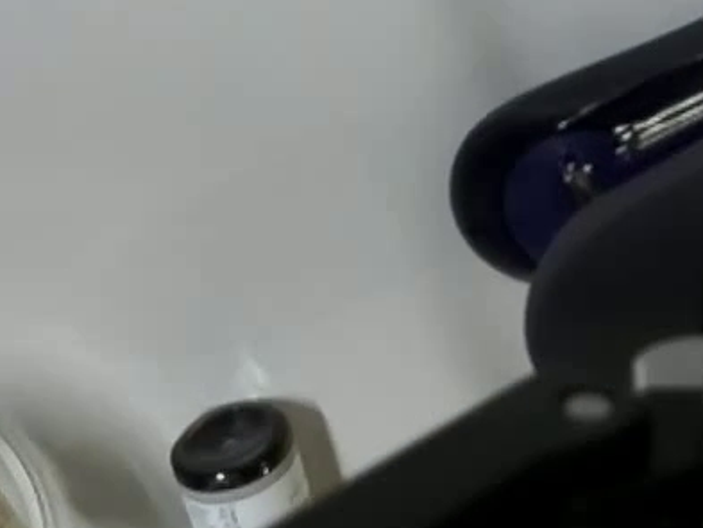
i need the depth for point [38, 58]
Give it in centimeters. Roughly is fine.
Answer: about 24 cm
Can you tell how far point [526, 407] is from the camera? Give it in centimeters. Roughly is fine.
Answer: about 12 cm
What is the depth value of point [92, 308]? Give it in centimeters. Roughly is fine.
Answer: about 27 cm
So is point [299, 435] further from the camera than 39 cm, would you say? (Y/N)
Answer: N
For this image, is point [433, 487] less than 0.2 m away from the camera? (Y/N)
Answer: Y
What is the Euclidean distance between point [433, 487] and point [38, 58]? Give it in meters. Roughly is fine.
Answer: about 0.16 m
